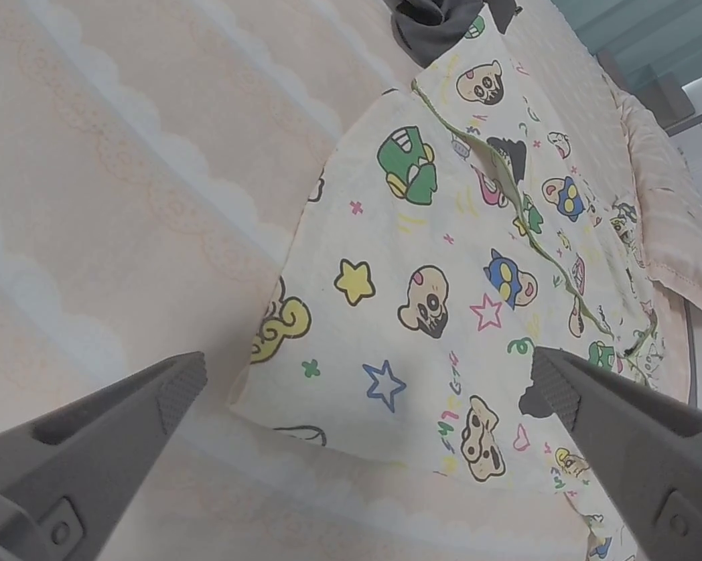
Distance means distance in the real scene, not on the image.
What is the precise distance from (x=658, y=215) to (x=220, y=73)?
0.79m

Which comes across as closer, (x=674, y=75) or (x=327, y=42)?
(x=327, y=42)

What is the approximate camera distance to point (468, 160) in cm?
22.5

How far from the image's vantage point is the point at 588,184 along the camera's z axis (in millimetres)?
414

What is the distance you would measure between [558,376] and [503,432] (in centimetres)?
15.9

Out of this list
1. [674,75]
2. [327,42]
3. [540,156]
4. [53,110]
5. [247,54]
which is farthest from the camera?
[674,75]

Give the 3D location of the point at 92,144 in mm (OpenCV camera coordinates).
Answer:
(-101, -46, 108)

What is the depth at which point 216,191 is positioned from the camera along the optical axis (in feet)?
0.45

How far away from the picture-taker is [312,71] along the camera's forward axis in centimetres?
17.5

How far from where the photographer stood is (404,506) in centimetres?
16.5

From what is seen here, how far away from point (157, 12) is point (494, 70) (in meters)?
0.26

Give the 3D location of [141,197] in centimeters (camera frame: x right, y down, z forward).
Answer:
(-8.1, -2.8, 11.9)

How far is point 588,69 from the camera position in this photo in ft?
2.32

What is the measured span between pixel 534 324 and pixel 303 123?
0.22 metres

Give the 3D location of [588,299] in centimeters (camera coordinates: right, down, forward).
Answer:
(24.2, 3.1, 31.8)

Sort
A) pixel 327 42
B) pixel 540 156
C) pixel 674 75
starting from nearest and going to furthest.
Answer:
pixel 327 42 → pixel 540 156 → pixel 674 75

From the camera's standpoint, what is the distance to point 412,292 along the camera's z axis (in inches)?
7.43

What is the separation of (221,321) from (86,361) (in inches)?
1.98

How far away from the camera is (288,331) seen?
140mm

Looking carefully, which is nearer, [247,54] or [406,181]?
[247,54]

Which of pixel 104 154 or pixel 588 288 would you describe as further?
pixel 588 288

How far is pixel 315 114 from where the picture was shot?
0.564ft

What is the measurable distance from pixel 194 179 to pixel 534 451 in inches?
10.72
